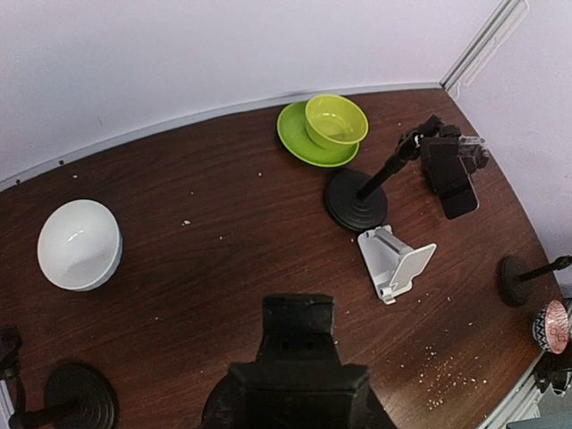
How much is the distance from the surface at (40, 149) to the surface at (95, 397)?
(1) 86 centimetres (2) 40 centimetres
2
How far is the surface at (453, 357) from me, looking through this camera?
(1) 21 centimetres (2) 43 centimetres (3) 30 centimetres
2
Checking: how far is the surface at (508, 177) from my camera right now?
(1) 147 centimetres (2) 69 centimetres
2
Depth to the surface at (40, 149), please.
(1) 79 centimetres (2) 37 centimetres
2
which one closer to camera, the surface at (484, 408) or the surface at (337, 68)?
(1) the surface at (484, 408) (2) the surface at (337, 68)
1
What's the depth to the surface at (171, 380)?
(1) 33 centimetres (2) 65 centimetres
1
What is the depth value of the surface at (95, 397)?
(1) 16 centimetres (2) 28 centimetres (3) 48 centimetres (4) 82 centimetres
2
